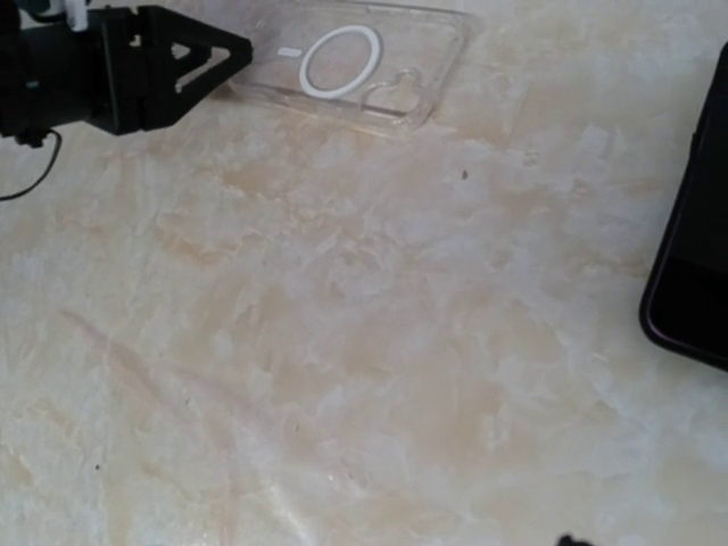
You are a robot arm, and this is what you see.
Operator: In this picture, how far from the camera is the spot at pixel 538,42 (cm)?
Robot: Roughly 28.7cm.
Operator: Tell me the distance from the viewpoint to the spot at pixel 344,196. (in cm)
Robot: Close to 31.0cm.
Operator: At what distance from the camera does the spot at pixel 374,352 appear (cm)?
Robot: Close to 27.4cm.
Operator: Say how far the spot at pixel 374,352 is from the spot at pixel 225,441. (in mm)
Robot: Straight line: 95mm.
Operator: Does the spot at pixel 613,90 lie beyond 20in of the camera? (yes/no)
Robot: No.
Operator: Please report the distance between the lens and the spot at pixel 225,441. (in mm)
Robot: I'd estimate 294mm.
